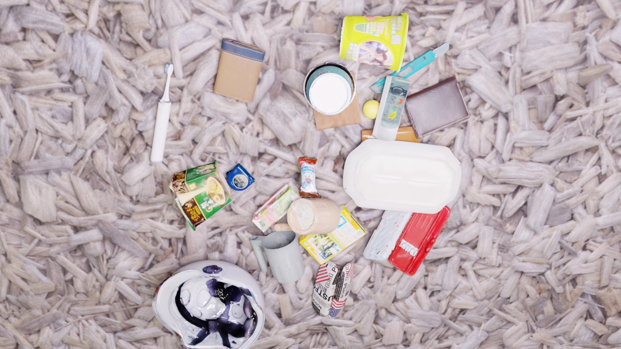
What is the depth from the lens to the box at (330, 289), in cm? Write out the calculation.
Edges: (333, 262), (322, 316)
Physical size parallel to the image plane: about 14.2 cm
Size in pixels = sqrt((333 - 322)^2 + (316 - 262)^2) = 55 px
Focal length: about 450 px
Depth = focal length * physical size / size in pixels = 450 * 14.2 / 55 = 116.2 cm
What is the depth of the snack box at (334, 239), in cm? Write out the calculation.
Edges: (308, 253), (354, 219)
Physical size parallel to the image plane: about 13.9 cm
Size in pixels = sqrt((354 - 308)^2 + (253 - 219)^2) = 57 px
Depth = focal length * physical size / size in pixels = 450 * 13.9 / 57 = 109.7 cm
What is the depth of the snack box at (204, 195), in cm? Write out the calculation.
Edges: (178, 172), (202, 222)
Physical size parallel to the image plane: about 12.4 cm
Size in pixels = sqrt((202 - 178)^2 + (222 - 172)^2) = 55 px
Depth = focal length * physical size / size in pixels = 450 * 12.4 / 55 = 101.5 cm
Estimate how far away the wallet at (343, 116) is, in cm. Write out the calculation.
Edges: (313, 114), (359, 106)
Physical size parallel to the image plane: about 10.0 cm
Size in pixels = sqrt((359 - 313)^2 + (114 - 106)^2) = 47 px
Depth = focal length * physical size / size in pixels = 450 * 10.0 / 47 = 95.7 cm
